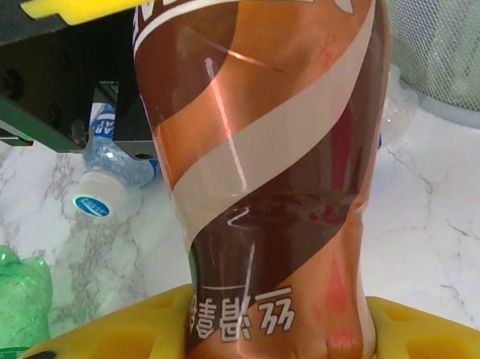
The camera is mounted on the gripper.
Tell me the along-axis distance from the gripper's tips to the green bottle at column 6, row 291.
Roughly 4.0 inches.
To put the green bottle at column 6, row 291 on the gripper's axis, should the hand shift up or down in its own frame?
Go down.
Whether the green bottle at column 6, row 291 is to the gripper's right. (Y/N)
N
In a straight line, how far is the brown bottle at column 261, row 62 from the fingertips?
Looks like 2.4 inches.
